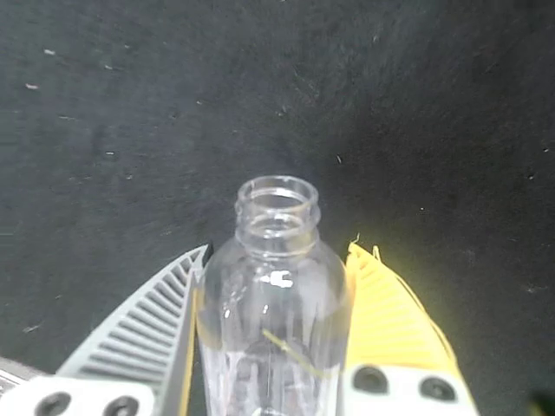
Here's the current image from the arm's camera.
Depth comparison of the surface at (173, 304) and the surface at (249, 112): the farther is the surface at (249, 112).
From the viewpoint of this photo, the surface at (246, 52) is 14.7 centimetres away.
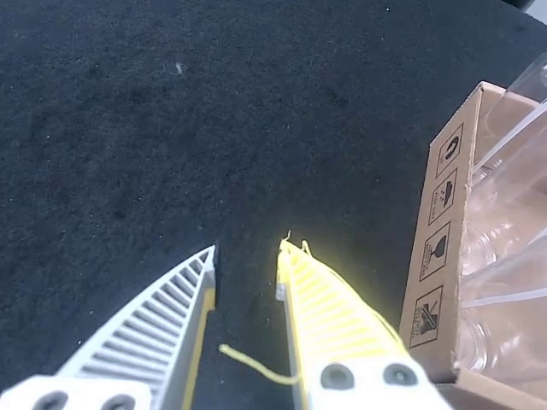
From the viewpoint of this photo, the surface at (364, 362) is 7.9 centimetres away.
